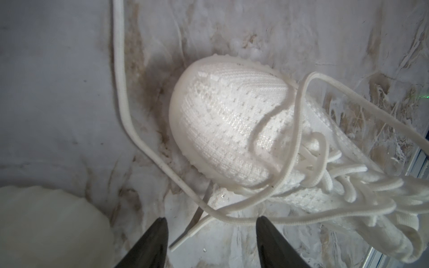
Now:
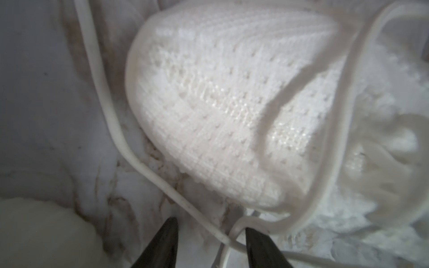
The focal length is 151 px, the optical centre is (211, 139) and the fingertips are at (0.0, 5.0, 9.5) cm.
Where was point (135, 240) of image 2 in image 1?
[138, 229]
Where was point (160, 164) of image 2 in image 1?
[169, 161]
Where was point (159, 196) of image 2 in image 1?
[165, 187]
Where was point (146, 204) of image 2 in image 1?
[152, 194]
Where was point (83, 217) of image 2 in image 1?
[95, 206]
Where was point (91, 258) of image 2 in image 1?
[100, 245]
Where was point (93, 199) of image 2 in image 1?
[105, 190]
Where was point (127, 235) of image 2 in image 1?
[130, 225]
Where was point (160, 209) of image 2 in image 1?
[164, 199]
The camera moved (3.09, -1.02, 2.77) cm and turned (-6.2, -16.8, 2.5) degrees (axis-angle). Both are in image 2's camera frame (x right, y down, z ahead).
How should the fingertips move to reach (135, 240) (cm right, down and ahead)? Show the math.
Same point in image 1: (138, 229)
Lens distortion: small
Corrected for the turn = (138, 229) rotated by (6.2, 16.8, -2.5) degrees = (192, 204)
Parallax in x = 192 - 135 = 57 px
Pixels from centre = 192 - 211 = -19 px
Depth = (focal length · move right - pixels from centre · move ahead) / parallax = (151 · 3.09 - (-19) · 2.77) / 57 = (466.59 - (-52.63)) / 57 = 519.22 / 57 = 9.1 cm
Right of the camera ≈ -4.6 cm
Down from the camera ≈ 5.7 cm
Offset = (right, down, depth) - fingertips = (-4.6, 5.7, 9.1) - (0.0, 5.0, 9.5) = (-4.6, 0.7, -0.4) cm
Between the fingers? maybe
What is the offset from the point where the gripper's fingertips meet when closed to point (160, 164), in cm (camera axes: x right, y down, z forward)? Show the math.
Same point in image 1: (169, 161)
Lens distortion: small
Corrected for the turn = (169, 161) rotated by (6.2, 16.8, -2.5) degrees = (215, 145)
Parallax in x = 215 - 160 = 55 px
Pixels from centre = 215 - 211 = 4 px
Depth = (focal length · move right - pixels from centre · move ahead) / parallax = (151 · 3.09 - 4 · 2.77) / 55 = (466.59 - 11.08) / 55 = 455.51 / 55 = 8.3 cm
Right of the camera = (x - centre x) · depth / focal length = (160 - 211) · 8.3 / 151 = -2.8 cm
Down from the camera = (y - centre y) · depth / focal length = (164 - 139) · 8.3 / 151 = 1.4 cm
Offset = (right, down, depth) - fingertips = (-2.8, 1.4, 8.3) - (0.0, 5.0, 9.5) = (-2.8, -3.6, -1.2) cm
Between the fingers? no
